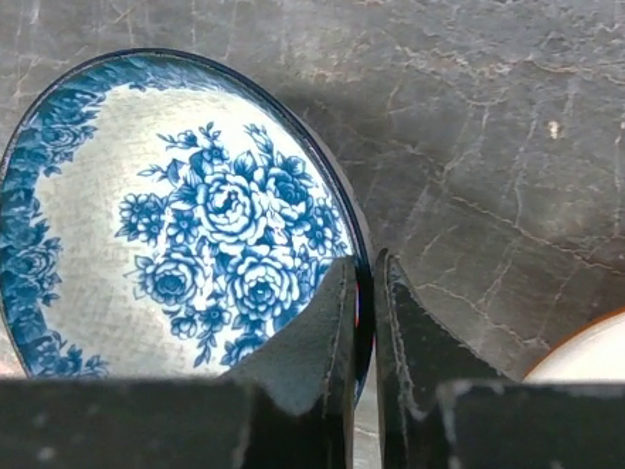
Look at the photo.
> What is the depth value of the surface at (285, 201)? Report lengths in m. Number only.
0.183
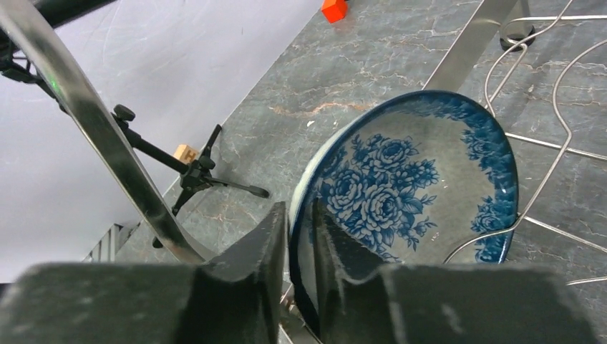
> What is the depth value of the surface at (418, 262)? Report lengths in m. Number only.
0.161
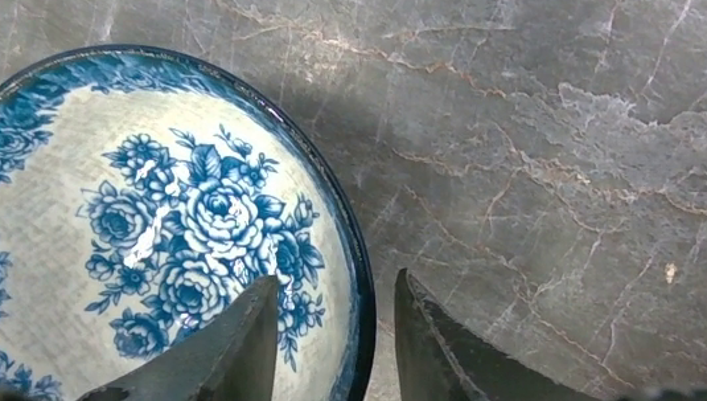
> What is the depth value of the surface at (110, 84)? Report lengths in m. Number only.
0.136
